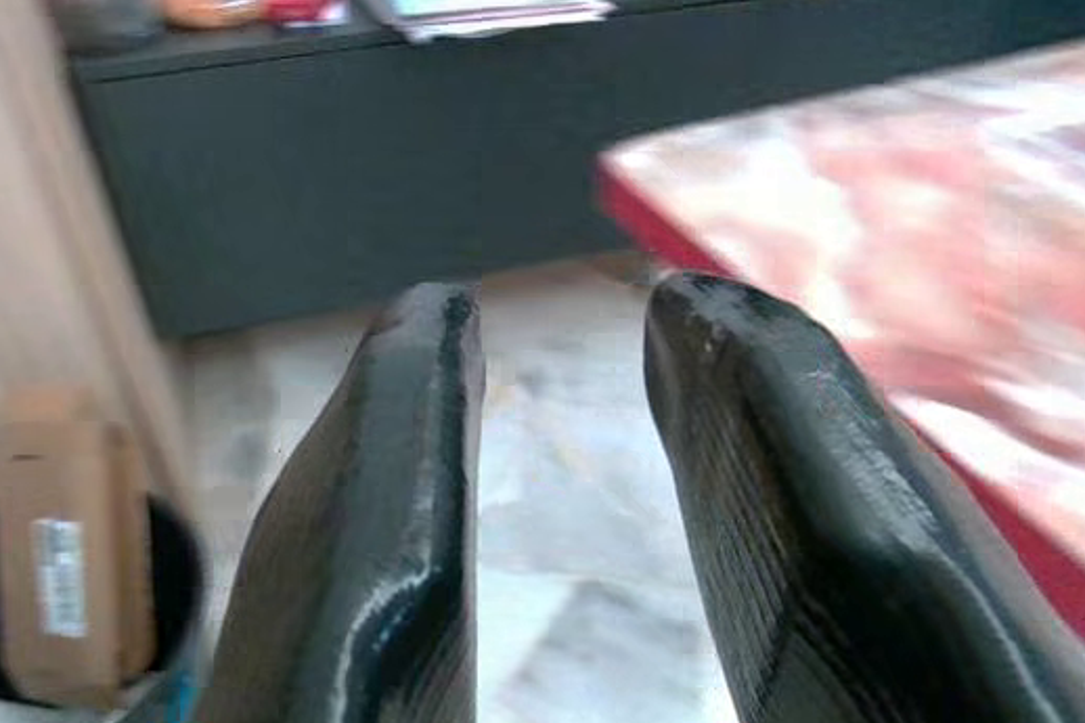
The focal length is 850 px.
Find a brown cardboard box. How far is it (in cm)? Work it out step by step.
Pixel: (70, 527)
Opposite edges: (58, 387), (81, 705)
Size in the image = sqrt((81 - 58)^2 + (705 - 387)^2) = 319 px
Actual size ≈ 27.0 cm
Distance = focal length * actual size / size in the image = 850 * 27.0 / 319 = 71.9 cm
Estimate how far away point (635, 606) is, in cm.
99.7
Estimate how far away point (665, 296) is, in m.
0.089
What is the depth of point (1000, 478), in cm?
19.2
